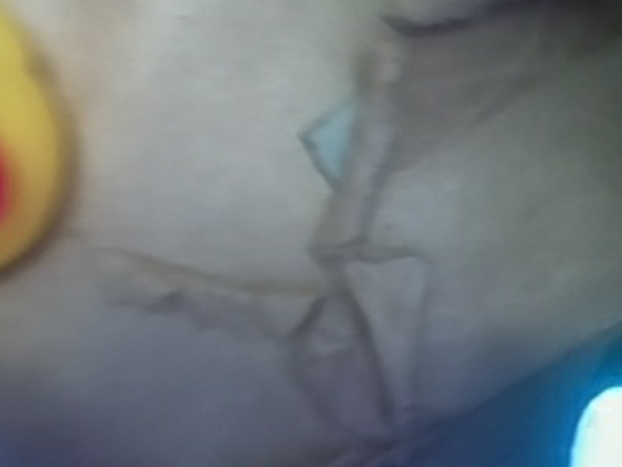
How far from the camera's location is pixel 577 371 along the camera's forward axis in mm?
98

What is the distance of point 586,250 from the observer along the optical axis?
97 mm

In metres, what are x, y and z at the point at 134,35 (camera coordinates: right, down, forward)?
(-0.021, -0.023, 0.091)

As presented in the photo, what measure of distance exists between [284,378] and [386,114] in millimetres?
33

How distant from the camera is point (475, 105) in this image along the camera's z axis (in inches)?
3.72

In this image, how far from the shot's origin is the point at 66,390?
0.303ft

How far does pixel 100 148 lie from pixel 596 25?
6.0cm

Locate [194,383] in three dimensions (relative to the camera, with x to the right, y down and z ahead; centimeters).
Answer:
(-1.3, 1.7, 9.4)

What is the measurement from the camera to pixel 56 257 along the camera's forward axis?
0.301 feet

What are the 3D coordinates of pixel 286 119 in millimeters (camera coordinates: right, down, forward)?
(-3, -13, 94)

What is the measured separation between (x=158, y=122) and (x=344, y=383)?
0.037 metres

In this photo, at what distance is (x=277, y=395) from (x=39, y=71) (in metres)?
0.047

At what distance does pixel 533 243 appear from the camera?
3.80 inches

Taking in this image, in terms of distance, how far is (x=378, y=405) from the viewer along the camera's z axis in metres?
0.096

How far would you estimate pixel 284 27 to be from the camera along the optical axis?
0.093 metres

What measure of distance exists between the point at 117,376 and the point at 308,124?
0.037 meters

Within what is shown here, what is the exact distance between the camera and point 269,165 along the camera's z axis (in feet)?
0.309
